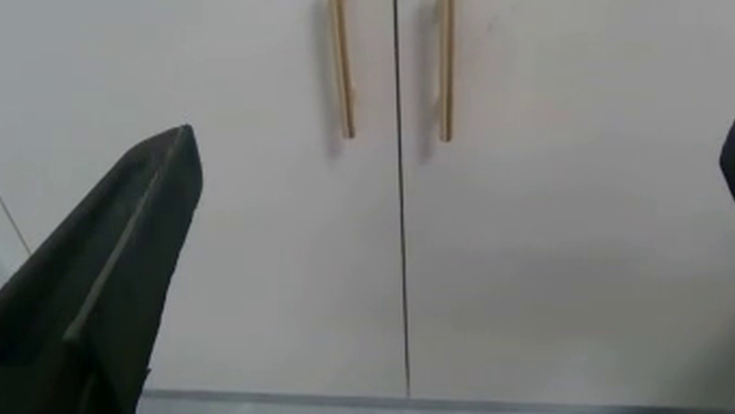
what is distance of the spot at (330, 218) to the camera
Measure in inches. Close to 28 in.
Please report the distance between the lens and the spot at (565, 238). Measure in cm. Somewhere near 70 cm.
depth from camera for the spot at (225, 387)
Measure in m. The spot at (225, 387) sits about 0.94 m away.
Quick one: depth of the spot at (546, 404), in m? The depth is 1.02 m.
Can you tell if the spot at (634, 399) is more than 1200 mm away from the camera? No.
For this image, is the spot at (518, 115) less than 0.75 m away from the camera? Yes.
